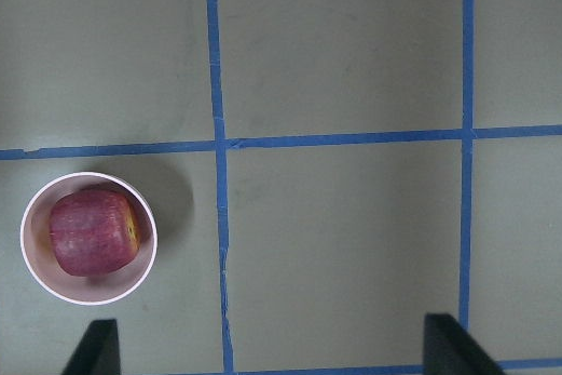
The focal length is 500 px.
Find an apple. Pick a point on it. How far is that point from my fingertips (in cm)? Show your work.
Where the fingertips would meet: pixel (268, 328), depth ~ 16.0 cm
Apple: pixel (93, 227), depth ~ 42.3 cm
Forward = object depth - fingertip depth = 42.3 - 16.0 = 26.3 cm
Right of the fingertips ~ -12.8 cm
Down from the fingertips ~ 1.0 cm
Total distance = sqrt(forward**2 + right**2 + down**2) = sqrt(26.3**2 + (-12.8)**2 + 1.0**2) = 29.3 cm
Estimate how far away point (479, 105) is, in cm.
47.3
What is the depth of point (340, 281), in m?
0.496
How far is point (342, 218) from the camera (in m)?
0.488
